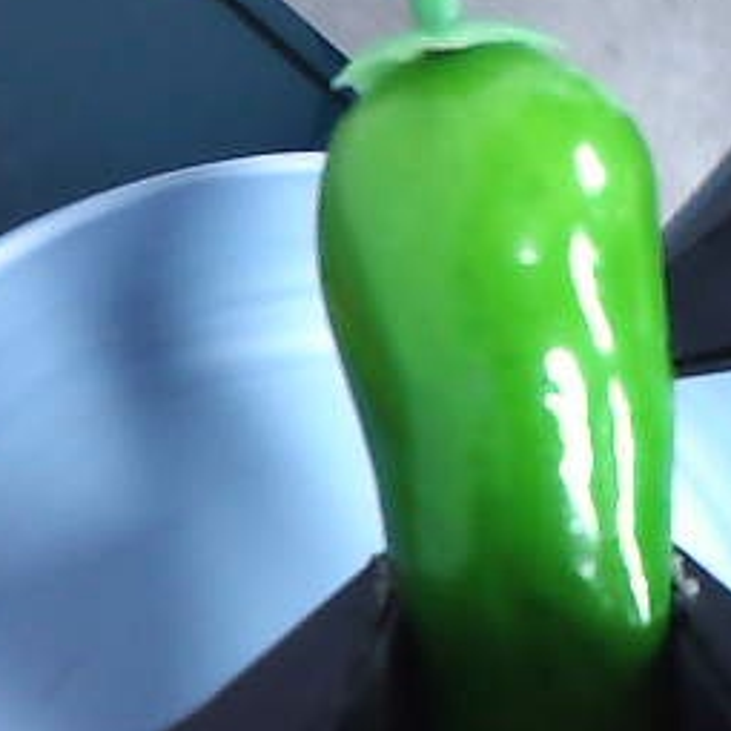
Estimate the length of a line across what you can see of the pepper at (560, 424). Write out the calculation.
Actual size: about 2.7 cm
Endpoints: (369, 442), (671, 415)
Apparent size = sqrt((671 - 369)^2 + (442 - 415)^2) = 303 px
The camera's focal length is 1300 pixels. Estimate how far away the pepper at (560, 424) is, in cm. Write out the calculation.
Distance = focal length * actual size / apparent size = 1300 * 2.7 / 303 = 11.6 cm
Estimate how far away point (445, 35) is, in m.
0.116
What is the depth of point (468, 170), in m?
0.107
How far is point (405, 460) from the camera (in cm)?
11.1
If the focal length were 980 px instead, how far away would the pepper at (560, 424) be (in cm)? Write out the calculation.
Distance = focal length * actual size / apparent size = 980 * 2.7 / 303 = 8.7 cm
